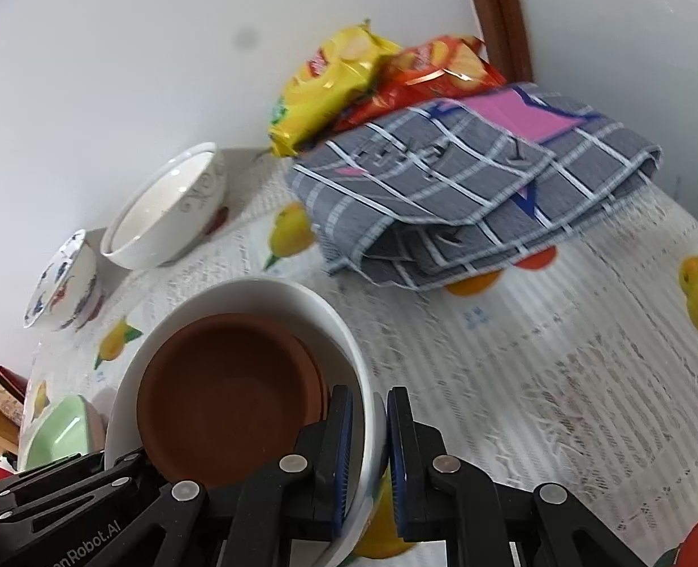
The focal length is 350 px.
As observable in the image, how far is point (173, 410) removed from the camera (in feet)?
0.38

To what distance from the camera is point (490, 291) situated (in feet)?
0.66

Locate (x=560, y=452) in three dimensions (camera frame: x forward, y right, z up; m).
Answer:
(0.132, 0.103, -0.081)

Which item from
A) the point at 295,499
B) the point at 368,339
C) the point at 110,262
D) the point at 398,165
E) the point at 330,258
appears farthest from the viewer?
the point at 110,262

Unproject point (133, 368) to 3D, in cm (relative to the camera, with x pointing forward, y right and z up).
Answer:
(13.2, -9.8, -3.6)

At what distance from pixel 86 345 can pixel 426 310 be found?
43.9cm

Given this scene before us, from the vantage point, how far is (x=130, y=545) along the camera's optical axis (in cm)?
4.4

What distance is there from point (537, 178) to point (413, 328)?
5.50 inches

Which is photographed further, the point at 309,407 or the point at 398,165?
the point at 398,165

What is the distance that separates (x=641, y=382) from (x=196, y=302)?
22.5cm

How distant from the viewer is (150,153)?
42.8 cm

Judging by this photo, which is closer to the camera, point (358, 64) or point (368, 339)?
point (368, 339)

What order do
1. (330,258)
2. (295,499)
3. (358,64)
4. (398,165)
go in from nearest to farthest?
(295,499) → (330,258) → (398,165) → (358,64)

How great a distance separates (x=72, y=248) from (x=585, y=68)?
807mm

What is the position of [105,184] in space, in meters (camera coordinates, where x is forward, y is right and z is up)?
(0.428, -0.377, 0.159)

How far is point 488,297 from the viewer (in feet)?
0.66

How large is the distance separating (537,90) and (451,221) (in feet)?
0.63

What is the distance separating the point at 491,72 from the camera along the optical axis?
281 millimetres

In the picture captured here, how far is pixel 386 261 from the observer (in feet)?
0.71

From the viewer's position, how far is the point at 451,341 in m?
0.19

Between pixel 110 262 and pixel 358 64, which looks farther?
pixel 110 262

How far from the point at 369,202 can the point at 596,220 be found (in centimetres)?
15.9

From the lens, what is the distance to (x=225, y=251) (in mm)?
339
